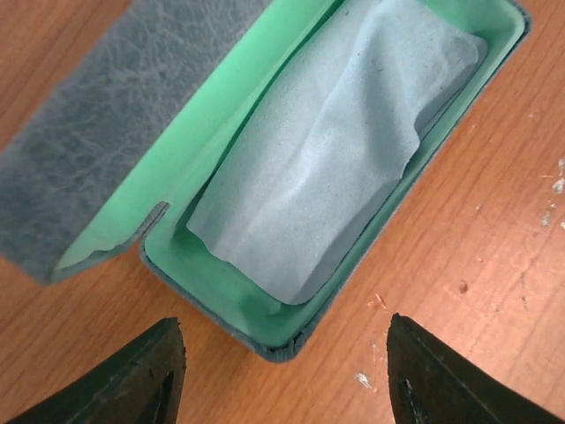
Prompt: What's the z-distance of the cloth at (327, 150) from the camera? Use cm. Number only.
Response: 13.5

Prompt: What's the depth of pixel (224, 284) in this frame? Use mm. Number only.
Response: 124

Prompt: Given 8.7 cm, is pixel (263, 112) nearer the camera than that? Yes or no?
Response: No.

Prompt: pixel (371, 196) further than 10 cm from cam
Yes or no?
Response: Yes.

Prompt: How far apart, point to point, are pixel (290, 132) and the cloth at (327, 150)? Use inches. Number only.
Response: 0.8

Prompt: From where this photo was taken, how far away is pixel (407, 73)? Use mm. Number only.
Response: 139

